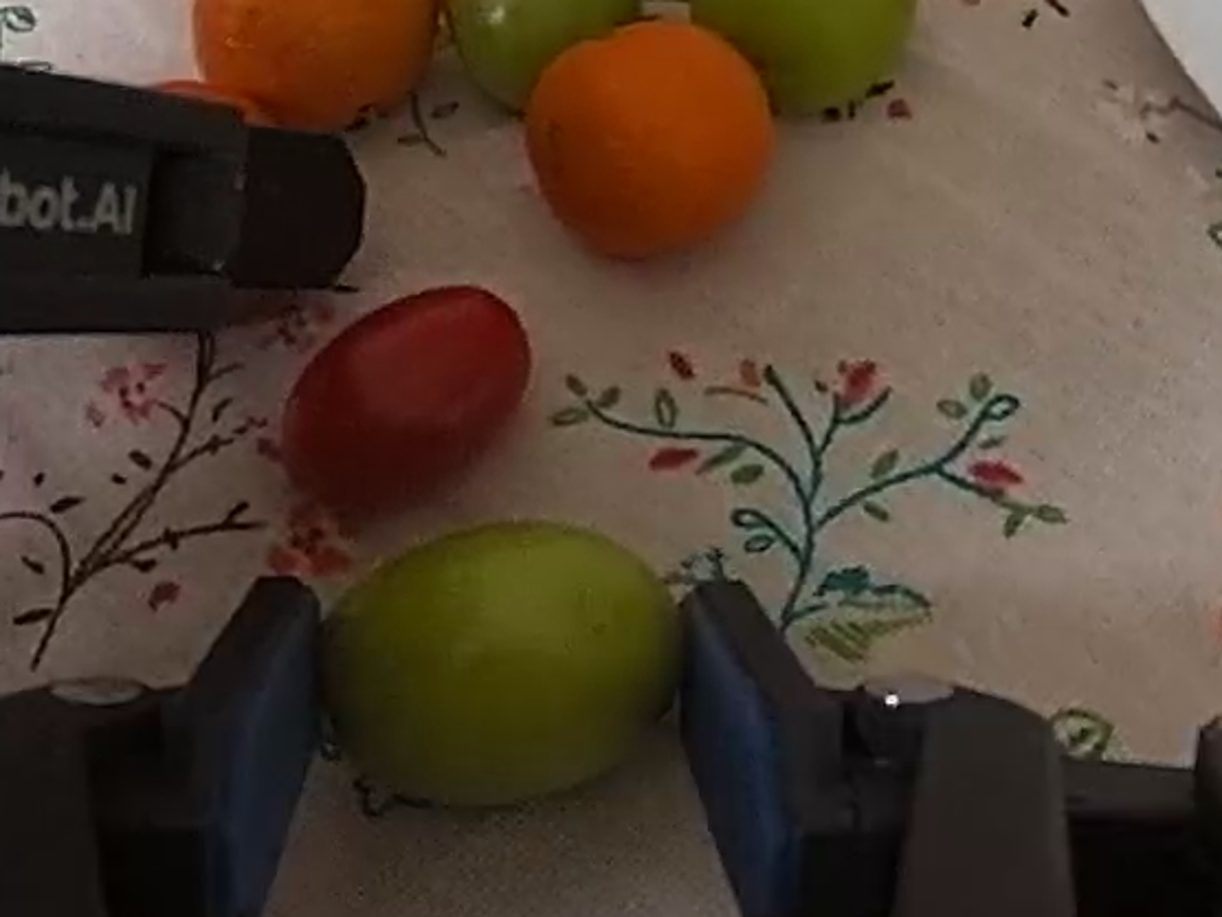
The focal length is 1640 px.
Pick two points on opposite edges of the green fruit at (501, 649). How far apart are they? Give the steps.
Real size ≈ 2.5 cm
Edge pixels: (492, 521), (514, 808)
Size in pixels = √((514 - 492)² + (808 - 521)²) = 288 px
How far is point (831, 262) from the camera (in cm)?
20.0
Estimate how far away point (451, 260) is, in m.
0.212
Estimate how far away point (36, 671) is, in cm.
18.6
